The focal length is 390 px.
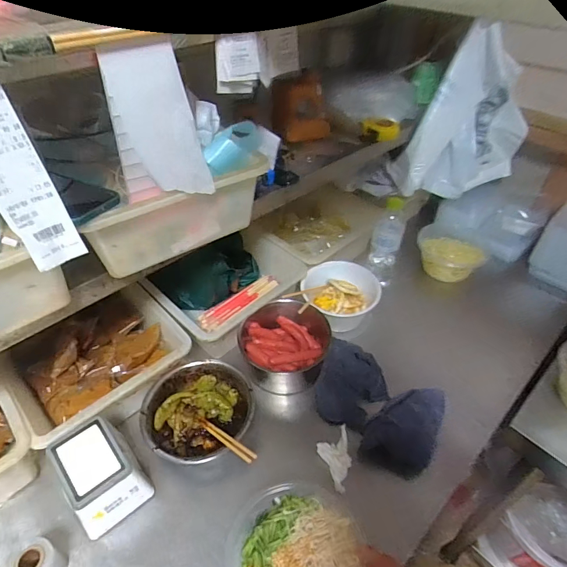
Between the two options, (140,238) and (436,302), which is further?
(436,302)

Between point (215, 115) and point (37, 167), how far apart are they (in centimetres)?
25.3

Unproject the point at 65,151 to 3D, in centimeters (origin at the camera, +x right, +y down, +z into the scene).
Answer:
(-33.4, -20.2, 59.6)

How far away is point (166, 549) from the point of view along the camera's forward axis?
0.56 metres

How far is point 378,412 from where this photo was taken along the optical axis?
713mm

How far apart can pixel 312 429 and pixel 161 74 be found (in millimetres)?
609

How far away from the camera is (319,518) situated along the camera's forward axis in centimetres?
49.8

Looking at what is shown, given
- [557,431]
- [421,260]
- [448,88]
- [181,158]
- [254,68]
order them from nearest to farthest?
[181,158] → [254,68] → [557,431] → [448,88] → [421,260]

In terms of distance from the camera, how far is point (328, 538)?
0.48 m

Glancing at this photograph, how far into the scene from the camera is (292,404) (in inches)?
29.43

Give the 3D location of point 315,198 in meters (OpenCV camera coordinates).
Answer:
(0.088, -0.235, 1.082)

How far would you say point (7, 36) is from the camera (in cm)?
33.1

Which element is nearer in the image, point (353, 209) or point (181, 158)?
point (181, 158)

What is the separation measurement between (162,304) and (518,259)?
2.841 ft

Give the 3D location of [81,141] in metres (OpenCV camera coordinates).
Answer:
(-0.311, -0.219, 0.598)

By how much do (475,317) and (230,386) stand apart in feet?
1.91

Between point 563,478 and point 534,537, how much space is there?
1.247 ft

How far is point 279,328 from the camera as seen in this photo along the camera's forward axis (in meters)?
0.80

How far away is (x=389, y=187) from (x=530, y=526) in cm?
89.0

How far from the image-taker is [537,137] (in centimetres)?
103.1

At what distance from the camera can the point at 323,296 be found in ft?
2.83

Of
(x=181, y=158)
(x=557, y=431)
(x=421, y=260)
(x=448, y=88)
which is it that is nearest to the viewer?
(x=181, y=158)

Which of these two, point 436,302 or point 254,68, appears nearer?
point 254,68
